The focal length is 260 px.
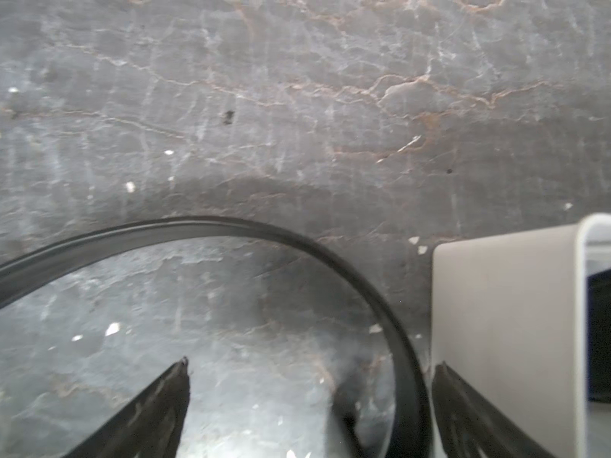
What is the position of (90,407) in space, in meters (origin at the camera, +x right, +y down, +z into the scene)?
(-0.103, 0.080, 0.128)

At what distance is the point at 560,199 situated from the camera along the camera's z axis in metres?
0.16

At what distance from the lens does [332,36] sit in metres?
0.17

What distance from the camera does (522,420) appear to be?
84 mm

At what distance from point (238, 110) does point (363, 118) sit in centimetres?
7.5

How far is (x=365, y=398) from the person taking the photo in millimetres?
137

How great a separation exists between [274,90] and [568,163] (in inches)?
7.98

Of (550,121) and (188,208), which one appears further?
(550,121)

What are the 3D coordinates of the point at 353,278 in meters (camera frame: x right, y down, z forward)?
(0.028, 0.026, 0.145)

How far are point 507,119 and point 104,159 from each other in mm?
249

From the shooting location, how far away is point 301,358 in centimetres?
13.7

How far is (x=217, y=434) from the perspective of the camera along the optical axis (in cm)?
13.0

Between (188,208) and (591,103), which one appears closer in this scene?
(188,208)

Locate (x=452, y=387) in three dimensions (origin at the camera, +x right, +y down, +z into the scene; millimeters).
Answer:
(48, 48, 81)

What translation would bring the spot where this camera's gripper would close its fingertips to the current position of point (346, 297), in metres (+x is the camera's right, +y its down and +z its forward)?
(0.018, -0.015, 0.048)

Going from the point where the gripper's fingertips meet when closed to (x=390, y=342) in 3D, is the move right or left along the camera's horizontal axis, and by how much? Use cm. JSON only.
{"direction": "right", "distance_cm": 4.2}

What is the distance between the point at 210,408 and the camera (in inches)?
5.18

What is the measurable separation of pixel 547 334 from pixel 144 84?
0.21m

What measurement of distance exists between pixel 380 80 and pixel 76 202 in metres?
0.19

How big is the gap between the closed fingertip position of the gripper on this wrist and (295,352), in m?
0.04

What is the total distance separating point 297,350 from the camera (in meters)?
0.14

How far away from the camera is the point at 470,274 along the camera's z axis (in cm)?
11.7

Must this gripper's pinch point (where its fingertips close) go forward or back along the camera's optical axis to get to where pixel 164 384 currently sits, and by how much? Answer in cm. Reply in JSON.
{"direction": "back", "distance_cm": 1.9}

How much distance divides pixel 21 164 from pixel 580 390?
247 millimetres

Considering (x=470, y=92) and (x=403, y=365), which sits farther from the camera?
(x=470, y=92)
